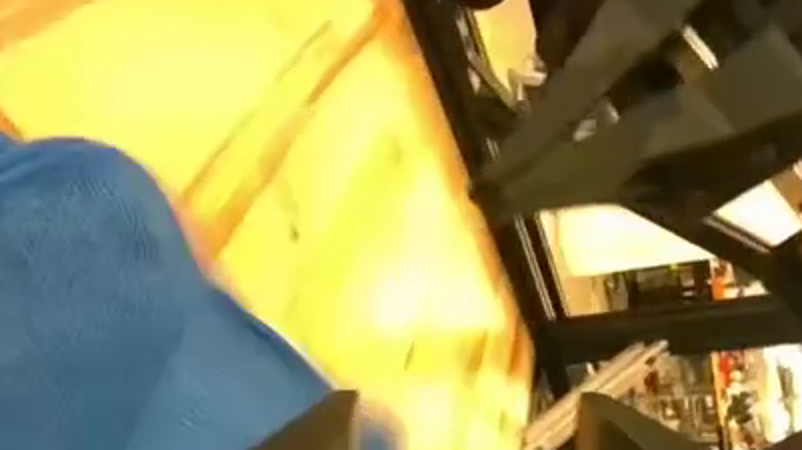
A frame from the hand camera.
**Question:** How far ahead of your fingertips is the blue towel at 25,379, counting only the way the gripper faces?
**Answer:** 3.5 cm.

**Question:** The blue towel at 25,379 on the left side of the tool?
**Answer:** Yep

